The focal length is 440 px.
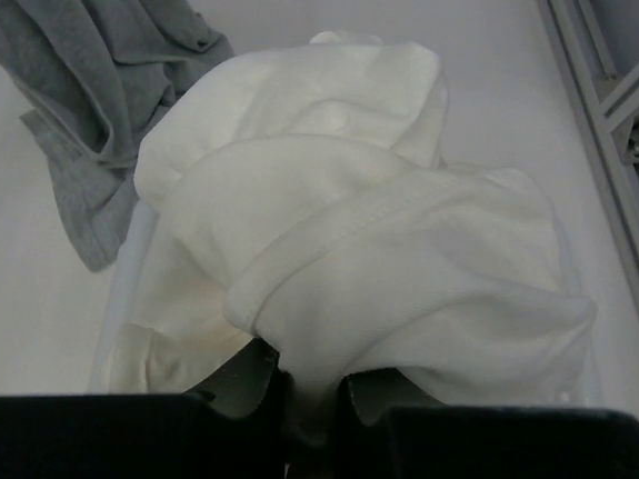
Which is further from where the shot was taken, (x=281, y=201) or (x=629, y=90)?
(x=629, y=90)

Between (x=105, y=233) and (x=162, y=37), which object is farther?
(x=162, y=37)

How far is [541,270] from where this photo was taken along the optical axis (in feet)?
0.355

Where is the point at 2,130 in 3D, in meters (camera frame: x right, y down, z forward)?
(-0.361, -0.124, 0.499)

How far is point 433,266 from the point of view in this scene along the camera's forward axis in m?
0.094

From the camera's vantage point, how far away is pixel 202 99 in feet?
0.424

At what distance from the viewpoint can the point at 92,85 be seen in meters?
0.366

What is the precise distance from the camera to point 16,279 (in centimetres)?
42.9

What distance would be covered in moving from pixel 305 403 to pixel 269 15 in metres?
0.593

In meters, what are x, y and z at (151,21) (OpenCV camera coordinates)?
(-0.177, -0.229, 0.463)

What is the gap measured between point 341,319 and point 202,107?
0.255ft

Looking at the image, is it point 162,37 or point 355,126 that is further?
point 162,37

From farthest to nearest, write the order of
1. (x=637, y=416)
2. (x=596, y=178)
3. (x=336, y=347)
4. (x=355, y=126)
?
(x=596, y=178) > (x=637, y=416) > (x=355, y=126) > (x=336, y=347)

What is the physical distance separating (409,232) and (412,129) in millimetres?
38

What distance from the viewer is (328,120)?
0.120m

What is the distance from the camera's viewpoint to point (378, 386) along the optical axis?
7.9cm

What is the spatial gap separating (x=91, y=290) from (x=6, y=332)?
0.276 ft

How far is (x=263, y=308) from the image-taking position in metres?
0.099

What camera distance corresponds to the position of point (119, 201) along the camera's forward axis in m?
0.451

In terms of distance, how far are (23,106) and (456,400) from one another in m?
0.592

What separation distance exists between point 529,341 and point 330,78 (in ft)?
0.293

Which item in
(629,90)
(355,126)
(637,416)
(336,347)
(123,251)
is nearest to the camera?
(336,347)

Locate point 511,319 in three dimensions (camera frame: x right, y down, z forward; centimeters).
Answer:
(4.5, 1.9, 10.0)
